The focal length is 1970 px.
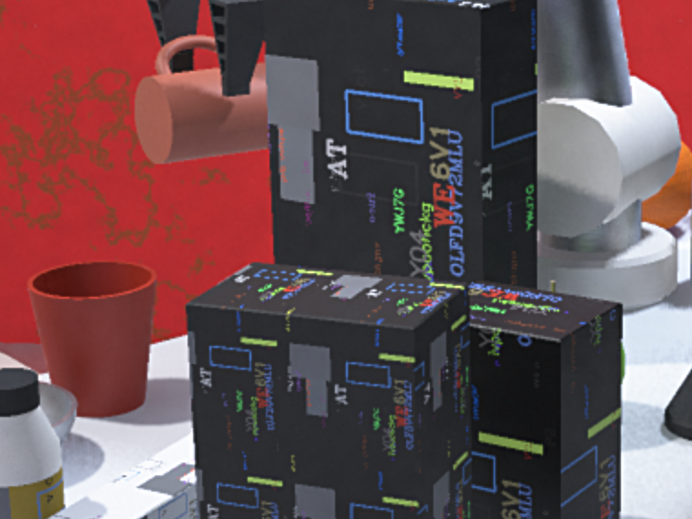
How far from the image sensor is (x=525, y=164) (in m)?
1.203

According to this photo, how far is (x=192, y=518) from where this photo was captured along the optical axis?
3.058 feet

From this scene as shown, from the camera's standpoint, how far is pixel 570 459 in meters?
0.909

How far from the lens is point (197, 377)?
827mm

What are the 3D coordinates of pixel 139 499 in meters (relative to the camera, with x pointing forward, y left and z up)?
(0.912, 0.096, -0.111)

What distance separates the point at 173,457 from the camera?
96.0 centimetres

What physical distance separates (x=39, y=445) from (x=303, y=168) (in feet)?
1.342

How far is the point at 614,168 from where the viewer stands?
1271 millimetres

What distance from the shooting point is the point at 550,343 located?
0.887 metres

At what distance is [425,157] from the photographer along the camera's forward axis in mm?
1193

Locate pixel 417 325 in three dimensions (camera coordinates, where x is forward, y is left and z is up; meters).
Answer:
(0.784, -0.028, -0.026)
